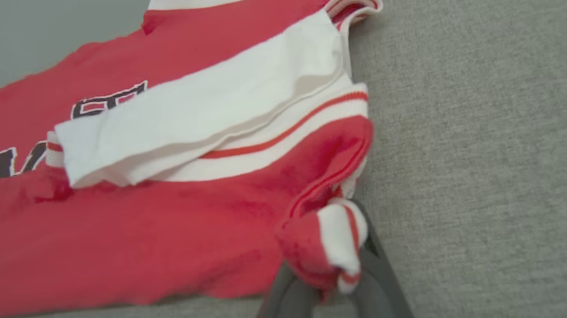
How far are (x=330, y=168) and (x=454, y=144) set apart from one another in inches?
1.91

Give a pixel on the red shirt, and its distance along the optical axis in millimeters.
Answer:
(135,231), 136 millimeters

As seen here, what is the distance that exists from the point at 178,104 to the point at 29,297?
0.106 metres

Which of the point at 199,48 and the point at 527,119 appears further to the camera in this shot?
the point at 199,48

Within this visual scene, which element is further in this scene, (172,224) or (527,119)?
(172,224)

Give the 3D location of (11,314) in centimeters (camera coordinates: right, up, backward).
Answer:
(-12.4, -7.1, -14.9)

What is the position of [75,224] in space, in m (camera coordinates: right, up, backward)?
(-0.094, -0.030, -0.153)

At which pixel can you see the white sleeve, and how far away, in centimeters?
[200, 108], 14.3 centimeters

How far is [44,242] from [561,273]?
0.661 ft

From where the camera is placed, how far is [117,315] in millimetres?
128

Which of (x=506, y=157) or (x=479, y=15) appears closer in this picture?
(x=506, y=157)

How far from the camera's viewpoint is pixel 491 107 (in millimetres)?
114

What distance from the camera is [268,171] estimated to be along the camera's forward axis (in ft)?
0.389

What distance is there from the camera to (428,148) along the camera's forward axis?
0.114m

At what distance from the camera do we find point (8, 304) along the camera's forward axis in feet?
0.484

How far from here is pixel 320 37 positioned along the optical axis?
0.138m

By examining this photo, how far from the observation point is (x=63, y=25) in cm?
70.6

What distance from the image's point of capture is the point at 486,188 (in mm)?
97

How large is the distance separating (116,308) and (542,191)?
16.1cm
